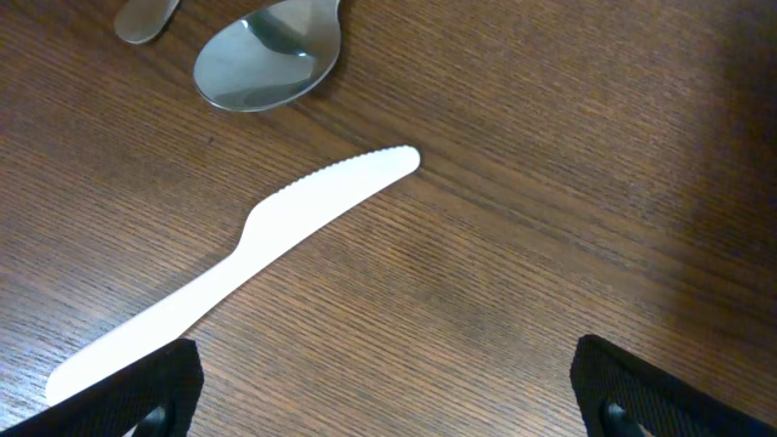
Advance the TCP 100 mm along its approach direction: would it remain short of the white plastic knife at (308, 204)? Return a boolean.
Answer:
false
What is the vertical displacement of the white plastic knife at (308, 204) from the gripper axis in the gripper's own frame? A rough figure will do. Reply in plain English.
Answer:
That's 7 mm up, gripper frame.
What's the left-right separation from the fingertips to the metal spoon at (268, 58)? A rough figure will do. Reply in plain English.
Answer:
It's 46 mm left.
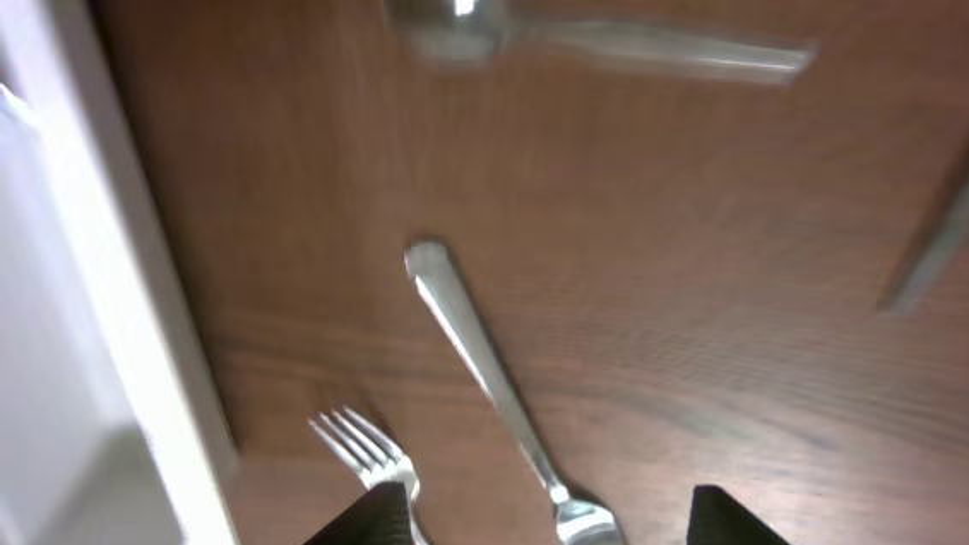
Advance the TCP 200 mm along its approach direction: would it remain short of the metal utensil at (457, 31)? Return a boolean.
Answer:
false
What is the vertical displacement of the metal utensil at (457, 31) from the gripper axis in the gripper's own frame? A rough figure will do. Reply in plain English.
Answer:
That's 78 mm up, gripper frame.
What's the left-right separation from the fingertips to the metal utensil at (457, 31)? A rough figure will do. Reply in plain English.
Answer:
It's 31 mm left.
